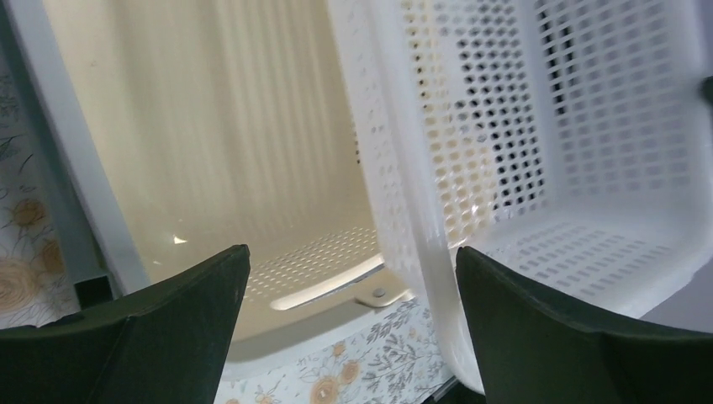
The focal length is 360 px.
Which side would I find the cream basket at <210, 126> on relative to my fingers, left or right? left
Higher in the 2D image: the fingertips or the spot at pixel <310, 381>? the fingertips
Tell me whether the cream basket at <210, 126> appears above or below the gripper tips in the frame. above
